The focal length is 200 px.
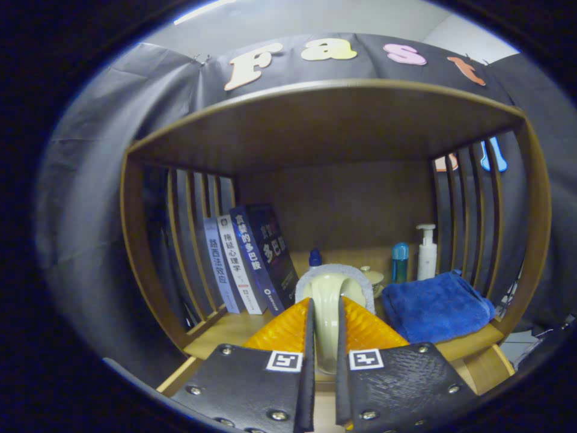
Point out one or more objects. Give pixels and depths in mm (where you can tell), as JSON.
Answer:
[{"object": "cream handle", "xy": [328, 312]}, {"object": "tabletop", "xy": [226, 331], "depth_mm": 324}]

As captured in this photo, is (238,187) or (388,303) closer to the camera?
(388,303)

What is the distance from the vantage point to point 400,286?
31.5 cm

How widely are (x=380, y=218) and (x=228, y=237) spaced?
36.5cm

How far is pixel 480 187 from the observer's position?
21.0 cm

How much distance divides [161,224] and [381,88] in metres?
0.76

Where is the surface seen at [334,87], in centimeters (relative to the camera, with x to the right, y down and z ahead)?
(3.5, -14.2, 14.5)

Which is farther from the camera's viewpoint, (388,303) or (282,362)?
(388,303)

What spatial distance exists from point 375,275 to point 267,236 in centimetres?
25.6

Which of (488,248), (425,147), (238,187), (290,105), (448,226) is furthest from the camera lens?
(238,187)

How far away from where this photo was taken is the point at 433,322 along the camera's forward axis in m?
0.19

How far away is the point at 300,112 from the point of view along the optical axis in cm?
19.8

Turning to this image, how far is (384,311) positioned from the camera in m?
0.32

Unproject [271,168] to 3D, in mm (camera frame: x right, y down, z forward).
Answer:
(-46, -139, 483)

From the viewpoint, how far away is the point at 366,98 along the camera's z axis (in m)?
0.16

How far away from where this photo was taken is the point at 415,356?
0.04 m

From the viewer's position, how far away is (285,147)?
0.33 m

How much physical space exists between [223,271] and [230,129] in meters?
0.31
